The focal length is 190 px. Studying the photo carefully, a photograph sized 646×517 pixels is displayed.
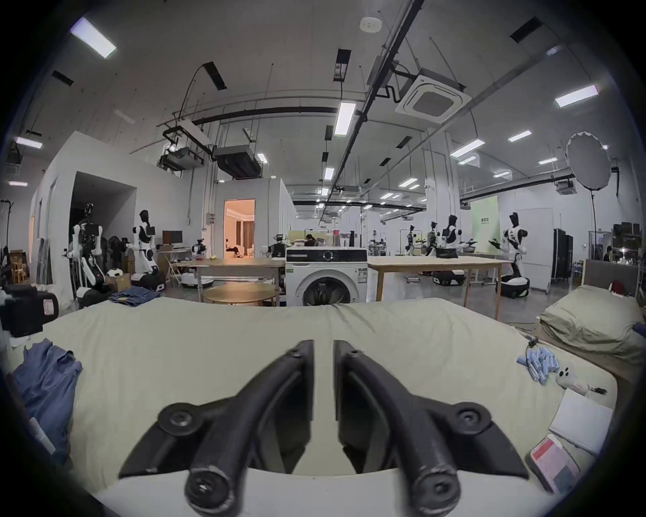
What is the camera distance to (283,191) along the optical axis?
6636mm

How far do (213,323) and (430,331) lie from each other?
32.08 inches

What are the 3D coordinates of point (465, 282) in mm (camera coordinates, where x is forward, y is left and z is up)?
(3606, -3280, -542)

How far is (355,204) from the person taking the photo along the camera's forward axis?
8007mm

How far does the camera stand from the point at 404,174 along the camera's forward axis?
783.1cm

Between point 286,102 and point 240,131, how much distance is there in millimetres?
2699

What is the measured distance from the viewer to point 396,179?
804.4 centimetres

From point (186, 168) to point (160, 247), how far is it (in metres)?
2.811

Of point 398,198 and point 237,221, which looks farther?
point 398,198

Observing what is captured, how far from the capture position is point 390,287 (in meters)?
3.950

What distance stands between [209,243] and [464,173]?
10.645m

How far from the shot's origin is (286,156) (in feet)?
26.469

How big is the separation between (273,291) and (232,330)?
1.112m

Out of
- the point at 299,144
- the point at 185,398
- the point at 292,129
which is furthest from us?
the point at 299,144

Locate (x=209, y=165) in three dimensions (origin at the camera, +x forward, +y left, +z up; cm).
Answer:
(517.3, 377.9, 310.8)

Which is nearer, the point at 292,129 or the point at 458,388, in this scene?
the point at 458,388

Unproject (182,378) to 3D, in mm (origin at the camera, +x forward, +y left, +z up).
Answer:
(311, 330, -282)

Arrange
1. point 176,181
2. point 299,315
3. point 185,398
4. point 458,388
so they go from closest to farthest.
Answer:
point 185,398 → point 458,388 → point 299,315 → point 176,181

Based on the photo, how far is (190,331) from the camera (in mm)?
548

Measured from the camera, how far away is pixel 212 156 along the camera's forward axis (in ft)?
15.493

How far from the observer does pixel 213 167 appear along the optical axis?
17.717 feet

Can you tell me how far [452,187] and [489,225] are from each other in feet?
9.010
